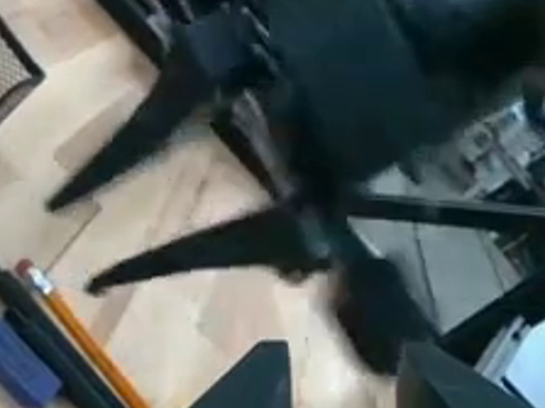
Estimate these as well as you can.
Input: Depth reading at the spot at (257,57)? Answer in inches.
Output: 10.8in
Input: Depth reading at the spot at (465,394)? Answer in inches.
Output: 3.4in
Input: Depth reading at the spot at (299,216)? Answer in inches.
Output: 11.0in
Input: Depth reading at the spot at (299,89)? Answer in inches.
Output: 10.5in
Input: Depth reading at the spot at (272,133)? Answer in inches.
Output: 10.8in
Input: Depth reading at the spot at (191,6)? Answer in inches.
Output: 10.7in
